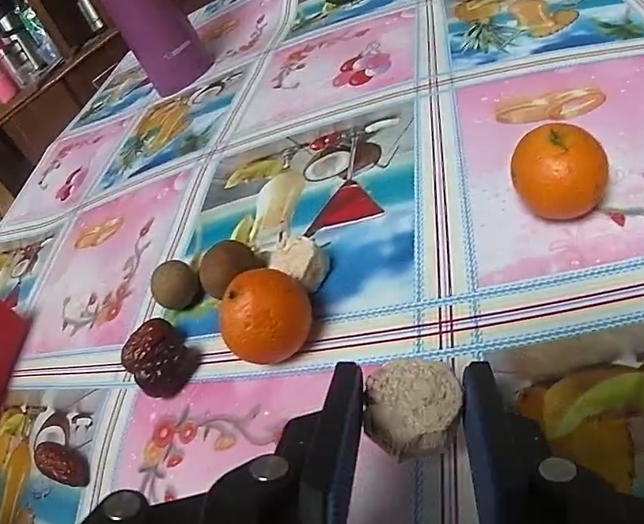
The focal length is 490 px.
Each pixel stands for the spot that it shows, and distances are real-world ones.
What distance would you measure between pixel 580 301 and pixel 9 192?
232.3 centimetres

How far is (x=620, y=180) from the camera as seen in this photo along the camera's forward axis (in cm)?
15.9

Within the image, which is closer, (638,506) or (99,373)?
(638,506)

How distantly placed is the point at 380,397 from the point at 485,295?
0.061m

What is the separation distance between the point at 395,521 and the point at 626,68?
0.229 metres

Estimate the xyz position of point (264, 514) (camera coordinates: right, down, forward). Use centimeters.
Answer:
(-1.1, 4.2, 7.3)

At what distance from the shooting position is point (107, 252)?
0.295 metres

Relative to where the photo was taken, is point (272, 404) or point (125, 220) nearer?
point (272, 404)

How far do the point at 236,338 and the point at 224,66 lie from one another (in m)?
0.347

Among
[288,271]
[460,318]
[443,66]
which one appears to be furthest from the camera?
[443,66]

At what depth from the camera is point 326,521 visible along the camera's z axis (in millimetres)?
73

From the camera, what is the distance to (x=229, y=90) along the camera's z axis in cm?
37.9

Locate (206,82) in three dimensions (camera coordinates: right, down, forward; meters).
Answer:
(-0.111, -0.162, 0.420)

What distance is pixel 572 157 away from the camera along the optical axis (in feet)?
0.465

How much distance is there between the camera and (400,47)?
301mm

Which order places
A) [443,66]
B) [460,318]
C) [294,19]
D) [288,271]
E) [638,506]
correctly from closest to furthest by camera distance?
[638,506] < [460,318] < [288,271] < [443,66] < [294,19]

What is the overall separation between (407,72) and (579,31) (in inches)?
4.26

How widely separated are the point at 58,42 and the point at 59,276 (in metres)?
1.507

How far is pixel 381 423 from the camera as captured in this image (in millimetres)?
114

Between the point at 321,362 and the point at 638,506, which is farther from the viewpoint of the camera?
the point at 321,362

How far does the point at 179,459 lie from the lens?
16.8cm

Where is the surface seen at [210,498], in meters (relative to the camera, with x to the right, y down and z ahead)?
(-0.020, 0.040, 0.075)

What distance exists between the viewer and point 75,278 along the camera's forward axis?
0.296m
